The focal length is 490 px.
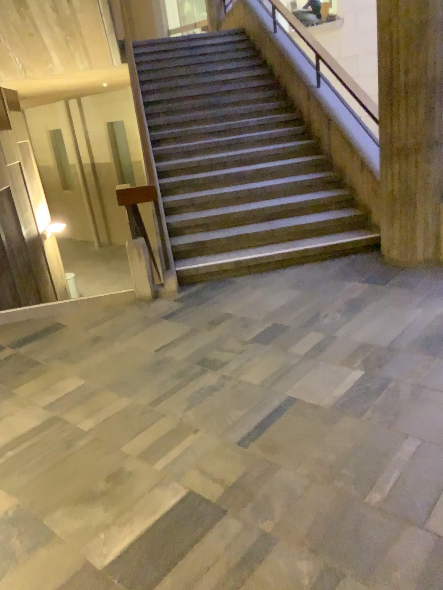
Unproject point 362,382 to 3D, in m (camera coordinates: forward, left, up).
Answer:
(2.54, -0.74, -0.49)

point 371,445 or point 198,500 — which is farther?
point 371,445

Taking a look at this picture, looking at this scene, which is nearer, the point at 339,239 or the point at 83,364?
the point at 83,364

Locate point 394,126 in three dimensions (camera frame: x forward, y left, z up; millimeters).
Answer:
(3713, -1329, 1237)

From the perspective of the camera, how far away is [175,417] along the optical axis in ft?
8.11

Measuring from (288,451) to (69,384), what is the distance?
1460 mm

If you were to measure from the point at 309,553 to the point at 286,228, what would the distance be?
3.48 m

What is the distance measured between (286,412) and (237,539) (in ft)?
2.56

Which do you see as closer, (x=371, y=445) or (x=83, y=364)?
(x=371, y=445)

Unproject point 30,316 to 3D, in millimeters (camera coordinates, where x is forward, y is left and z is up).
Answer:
(4180, 1637, -234)

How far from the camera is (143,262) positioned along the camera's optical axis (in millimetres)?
4137

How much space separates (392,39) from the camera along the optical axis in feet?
11.7

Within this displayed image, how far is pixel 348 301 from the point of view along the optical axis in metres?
3.56

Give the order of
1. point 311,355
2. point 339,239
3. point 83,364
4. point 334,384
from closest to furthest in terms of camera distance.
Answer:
point 334,384
point 311,355
point 83,364
point 339,239

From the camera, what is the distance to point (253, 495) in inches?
74.6

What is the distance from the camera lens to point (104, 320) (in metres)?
3.86

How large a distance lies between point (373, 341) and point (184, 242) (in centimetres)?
229

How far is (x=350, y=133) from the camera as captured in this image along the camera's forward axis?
16.2 feet

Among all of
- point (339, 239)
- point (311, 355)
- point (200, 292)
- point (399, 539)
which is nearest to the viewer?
point (399, 539)

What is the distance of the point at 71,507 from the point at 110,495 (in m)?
0.16

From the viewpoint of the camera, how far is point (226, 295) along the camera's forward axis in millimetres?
4039

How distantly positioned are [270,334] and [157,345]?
2.50 feet

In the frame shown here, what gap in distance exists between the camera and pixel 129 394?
8.97 feet
